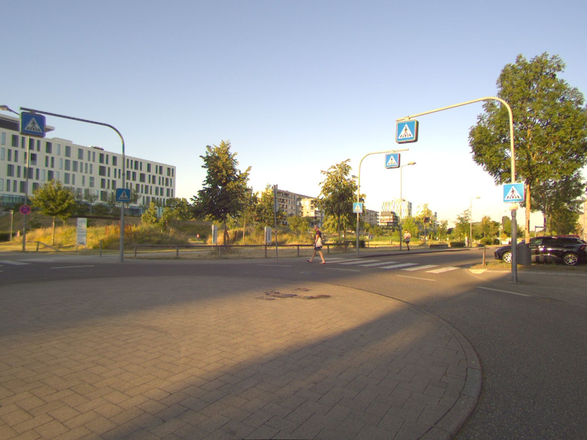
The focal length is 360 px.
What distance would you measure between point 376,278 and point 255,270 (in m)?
3.97

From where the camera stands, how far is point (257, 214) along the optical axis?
132 feet

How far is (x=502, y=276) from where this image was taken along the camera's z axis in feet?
41.6

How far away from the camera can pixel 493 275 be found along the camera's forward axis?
1284 cm

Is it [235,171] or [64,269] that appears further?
[235,171]

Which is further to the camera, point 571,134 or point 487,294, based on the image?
point 571,134

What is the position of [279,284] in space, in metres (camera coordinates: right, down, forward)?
(-0.37, 1.57, 9.06)

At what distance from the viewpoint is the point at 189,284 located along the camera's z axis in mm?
9011

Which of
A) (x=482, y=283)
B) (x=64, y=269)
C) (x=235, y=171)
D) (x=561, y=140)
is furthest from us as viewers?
(x=235, y=171)

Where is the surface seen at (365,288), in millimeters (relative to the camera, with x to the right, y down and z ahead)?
(1742, 1584, 8826)

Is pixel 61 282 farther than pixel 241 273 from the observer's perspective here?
No

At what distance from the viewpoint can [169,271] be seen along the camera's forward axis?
1195cm

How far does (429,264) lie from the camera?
54.9ft

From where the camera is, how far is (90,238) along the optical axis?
93.2 ft

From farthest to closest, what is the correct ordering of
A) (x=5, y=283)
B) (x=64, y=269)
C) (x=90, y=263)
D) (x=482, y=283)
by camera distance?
(x=90, y=263), (x=64, y=269), (x=482, y=283), (x=5, y=283)

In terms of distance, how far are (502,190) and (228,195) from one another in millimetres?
14226

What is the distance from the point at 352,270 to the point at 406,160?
2136 centimetres

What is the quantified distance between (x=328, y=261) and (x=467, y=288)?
745 cm

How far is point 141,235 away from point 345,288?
83.2 feet

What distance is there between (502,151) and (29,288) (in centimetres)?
1818

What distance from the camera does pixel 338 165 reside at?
27.1 m

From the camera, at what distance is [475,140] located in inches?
669

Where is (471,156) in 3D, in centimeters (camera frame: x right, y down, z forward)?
(868, -300, 1809)
